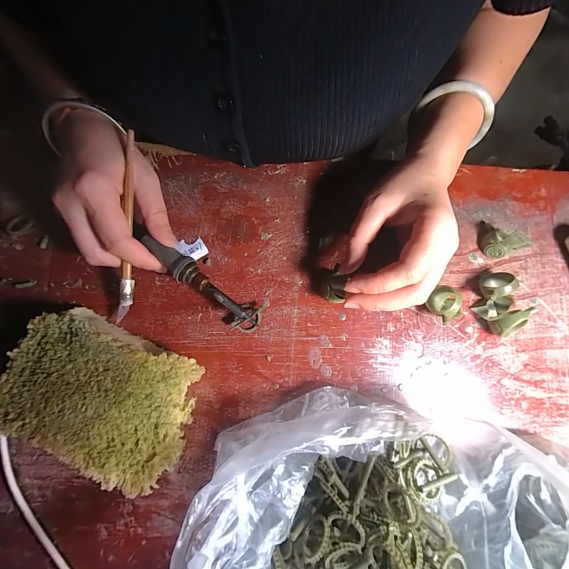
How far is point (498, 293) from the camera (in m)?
0.231
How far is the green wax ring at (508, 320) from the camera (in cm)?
23.9
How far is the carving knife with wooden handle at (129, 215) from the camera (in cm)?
22.9
